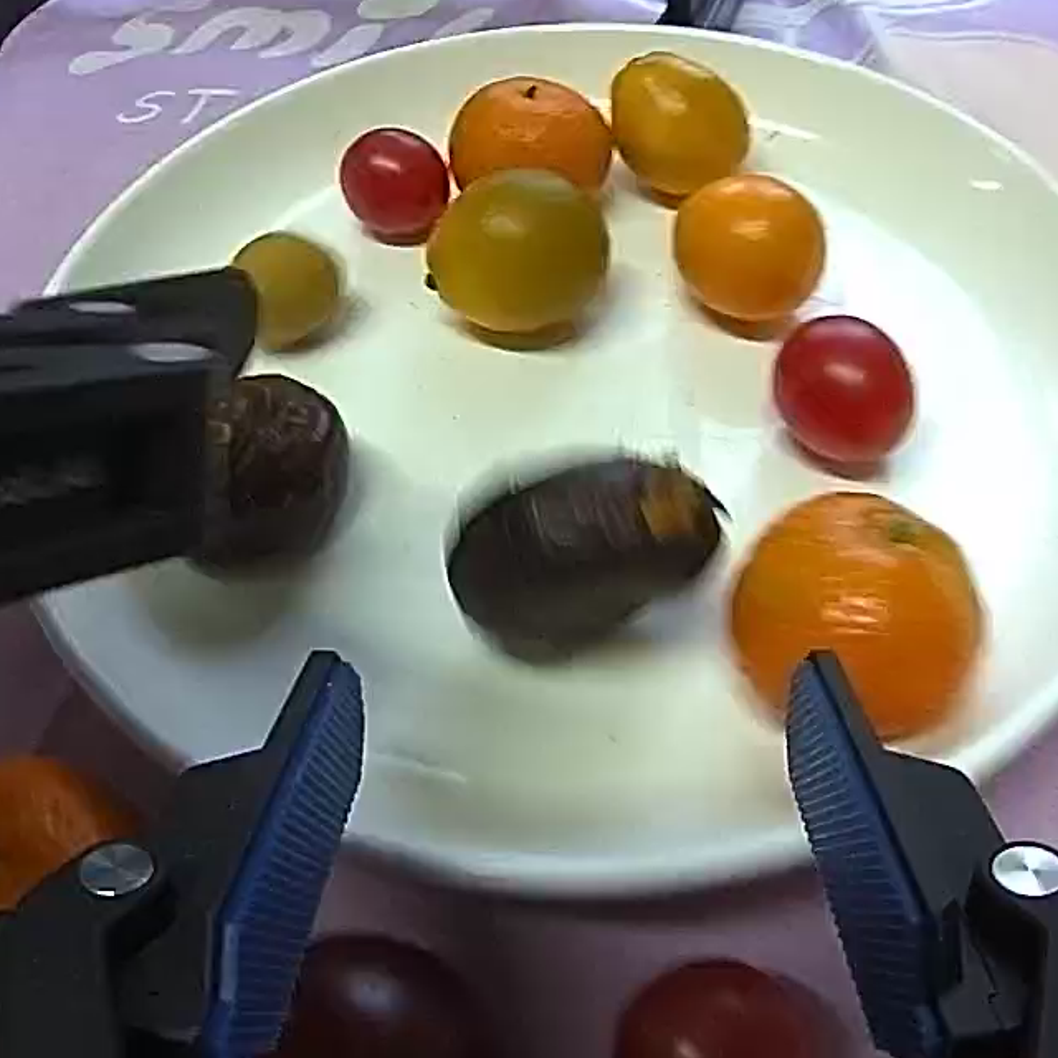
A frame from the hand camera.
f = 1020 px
How broad is the red tomato near (842, 384), in centimeters?
Answer:
2.7 centimetres
Which of these is closer to the viewer: the white plate near (622, 772) or the cherry tomato near (392, 174)?
Answer:
The white plate
How far is the white plate near (622, 772) from the red tomato near (842, 384), in centimeters?
Answer:
8.6 centimetres
Estimate depth: the red tomato near (842, 384). (Unit: centimeters)
Answer:
19.7 centimetres
